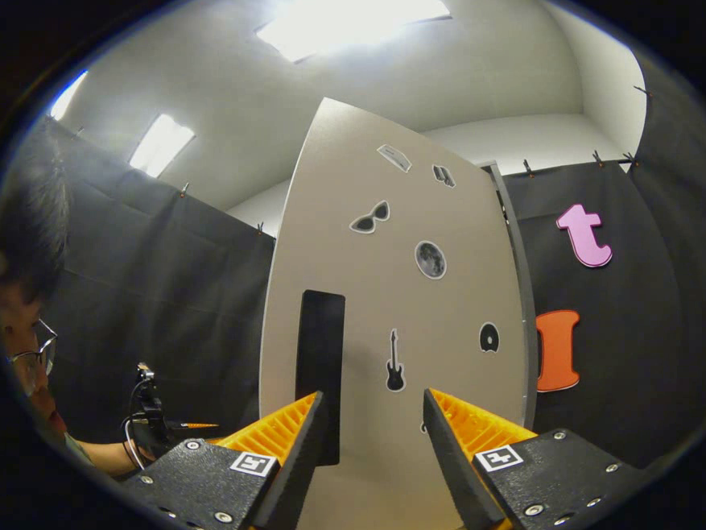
Query: Looking at this photo, is the surface at <180, 352> or the surface at <187, 260> farther from where the picture was taken? Use a full sentence.
Result: Of the surface at <180, 352> and the surface at <187, 260>, the one with the larger depth is the surface at <187, 260>.
Query: How far away does the surface at <161, 272> sit from the point where this was shot in centimeters? Tell me briefly.
Result: The surface at <161, 272> is at a depth of 67.7 cm.
Query: Can you tell how far the surface at <203, 317> is from the camera in centimeters? Tell me briefly.
Result: The depth of the surface at <203, 317> is 76.9 cm.
